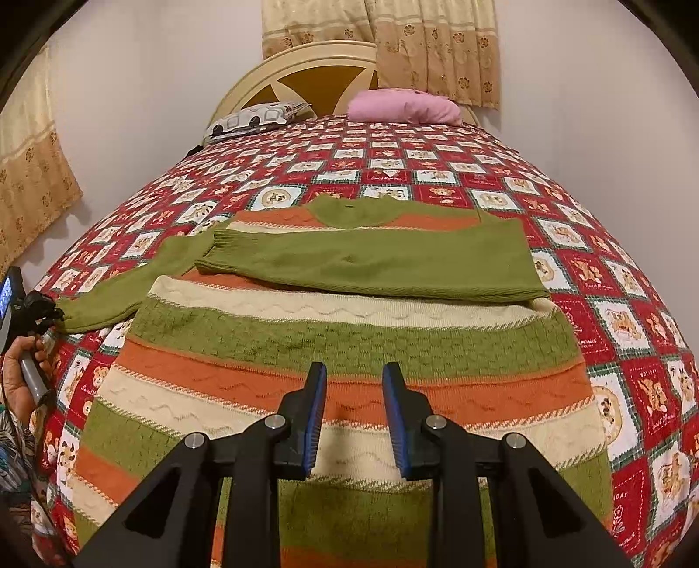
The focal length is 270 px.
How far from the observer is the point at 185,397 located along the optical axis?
0.17 meters

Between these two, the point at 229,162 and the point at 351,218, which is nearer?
the point at 351,218

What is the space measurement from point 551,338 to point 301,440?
205 millimetres

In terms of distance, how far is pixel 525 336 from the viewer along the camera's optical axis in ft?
0.61

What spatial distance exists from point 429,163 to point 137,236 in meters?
0.67

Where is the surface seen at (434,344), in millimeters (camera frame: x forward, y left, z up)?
(192, -60, -31)

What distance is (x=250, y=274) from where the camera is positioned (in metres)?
0.26

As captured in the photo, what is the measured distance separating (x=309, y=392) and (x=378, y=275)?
17.2 cm

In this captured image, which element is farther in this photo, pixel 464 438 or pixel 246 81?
pixel 246 81

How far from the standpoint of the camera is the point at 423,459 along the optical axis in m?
0.06

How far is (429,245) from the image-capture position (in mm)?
285

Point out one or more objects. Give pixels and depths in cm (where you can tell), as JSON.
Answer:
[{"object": "bed", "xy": [437, 166]}, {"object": "sweater", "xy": [340, 349], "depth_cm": 19.4}]

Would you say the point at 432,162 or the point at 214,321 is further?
the point at 432,162

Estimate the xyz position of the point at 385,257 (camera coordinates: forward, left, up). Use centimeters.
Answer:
(26.6, -3.3, 4.5)

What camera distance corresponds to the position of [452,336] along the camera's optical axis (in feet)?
0.64

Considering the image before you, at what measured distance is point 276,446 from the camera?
66 mm

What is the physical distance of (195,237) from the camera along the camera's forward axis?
35.6cm

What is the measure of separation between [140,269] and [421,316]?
408mm
